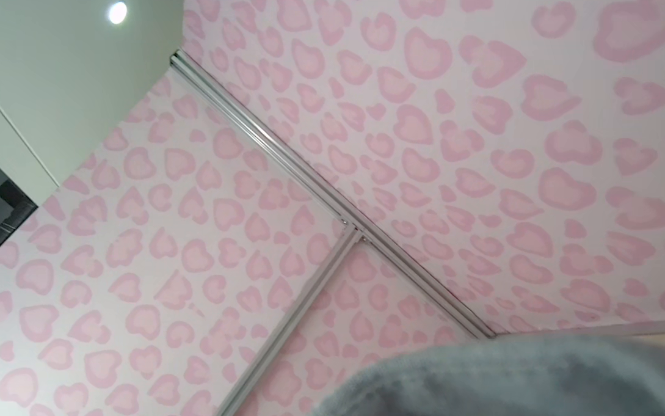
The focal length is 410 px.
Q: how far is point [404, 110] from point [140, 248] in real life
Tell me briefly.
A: Just about 22.6 in.
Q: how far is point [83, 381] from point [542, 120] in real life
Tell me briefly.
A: Just about 34.0 in.
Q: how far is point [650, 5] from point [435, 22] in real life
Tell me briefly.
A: Just about 8.4 in.
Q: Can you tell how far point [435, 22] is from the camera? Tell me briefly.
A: Estimated at 23.4 in.
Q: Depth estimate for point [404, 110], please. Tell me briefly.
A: That's 28.3 in.
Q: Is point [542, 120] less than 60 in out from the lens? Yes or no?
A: Yes
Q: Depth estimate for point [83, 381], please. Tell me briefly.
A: It's about 27.7 in away.
